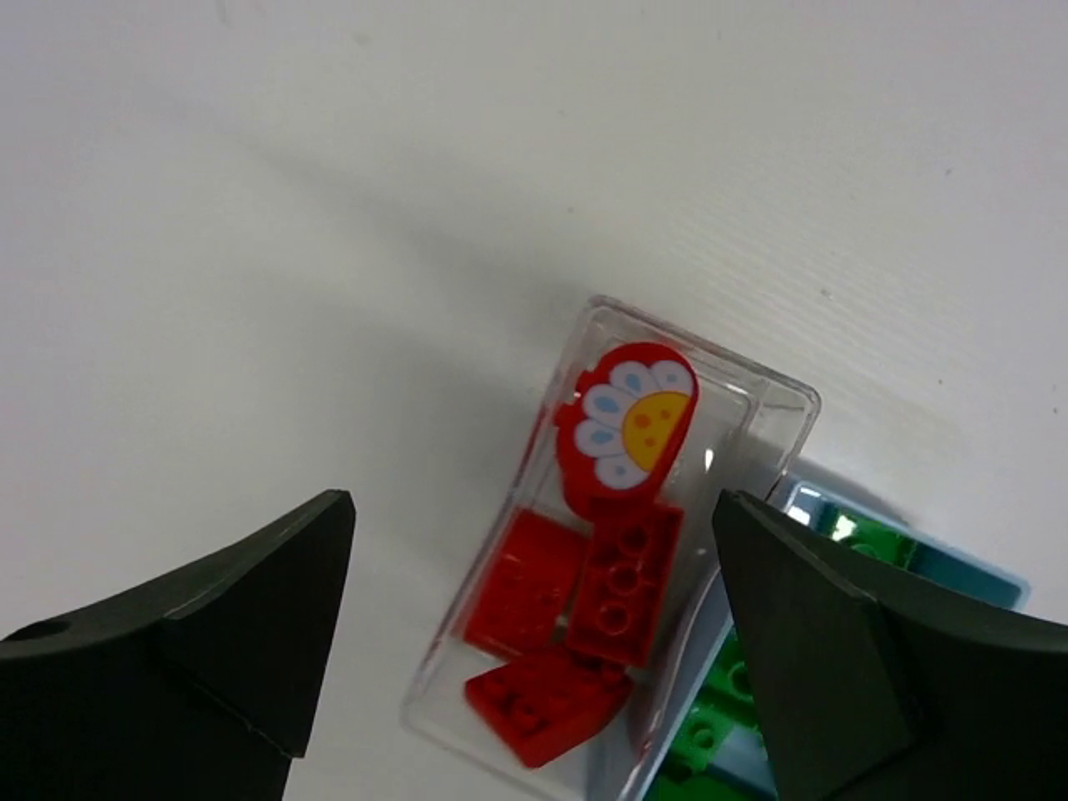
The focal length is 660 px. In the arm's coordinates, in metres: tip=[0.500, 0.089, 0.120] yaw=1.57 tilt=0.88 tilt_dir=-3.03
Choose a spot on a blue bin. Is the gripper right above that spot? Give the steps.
Blue bin: pixel (953, 568)
Where the gripper would land: (564, 474)
Gap right in the picture ~ 0.127 m
Gap up in the picture ~ -0.030 m
Picture right, in the arm's axes = (cos(yaw), sin(yaw)) = (cos(1.57), sin(1.57)) = (0.001, 1.000)
Picture up, in the arm's axes = (-sin(yaw), cos(yaw)) = (-1.000, 0.001)
Move = gap right * picture right + gap up * picture up = 0.127 * (0.001, 1.000) + (-0.030) * (-1.000, 0.001) = (0.030, 0.127) m
Goal = tip + move = (0.500, 0.089) + (0.030, 0.127) = (0.530, 0.216) m
Length of the move = sqrt(0.030**2 + 0.127**2) = 0.130 m
Lined up (within 0.02 m)? 0.130 >= 0.02, so no
